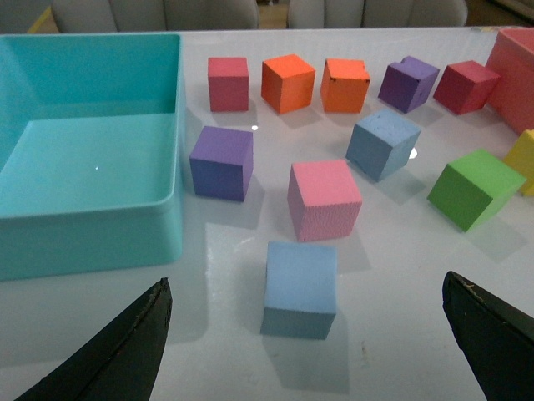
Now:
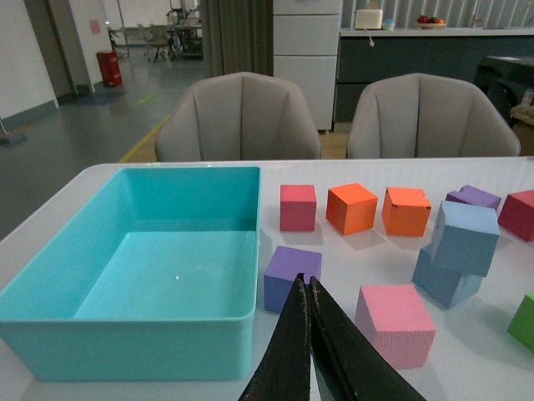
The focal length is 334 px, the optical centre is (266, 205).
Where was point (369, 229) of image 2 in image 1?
[306, 106]
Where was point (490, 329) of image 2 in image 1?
[412, 198]
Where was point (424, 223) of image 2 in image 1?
[362, 98]
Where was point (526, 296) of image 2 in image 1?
[447, 165]
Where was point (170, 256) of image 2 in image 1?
[85, 145]
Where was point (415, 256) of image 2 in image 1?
[350, 132]
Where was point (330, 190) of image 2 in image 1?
[264, 63]
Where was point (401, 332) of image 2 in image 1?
[329, 206]
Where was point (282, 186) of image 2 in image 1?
[210, 59]
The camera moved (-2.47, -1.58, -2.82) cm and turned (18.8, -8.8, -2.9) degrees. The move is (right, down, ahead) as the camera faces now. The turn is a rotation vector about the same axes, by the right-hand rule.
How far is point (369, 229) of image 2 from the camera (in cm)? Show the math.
Match in image 1: (306, 106)
Lens distortion: small
Without the rotation = (306, 106) rotated by (-18.8, 8.8, 2.9) degrees = (359, 221)
Disparity in x = 359 - 369 = -10 px
Pixels from centre = 359 - 266 = 93 px
Depth = (focal length · move right - pixels from centre · move ahead) / disparity = (334 · (-2.47) - 93 · (-2.82)) / (-10) = (-824.98 - (-262.26)) / (-10) = -562.72 / (-10) = 56.3 cm
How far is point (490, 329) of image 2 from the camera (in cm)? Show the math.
Match in image 1: (412, 198)
Lens distortion: small
Without the rotation = (412, 198) rotated by (-18.8, 8.8, 2.9) degrees = (486, 326)
Disparity in x = 486 - 490 = -4 px, too small to triangulate
Depth ≈ 38.6 cm
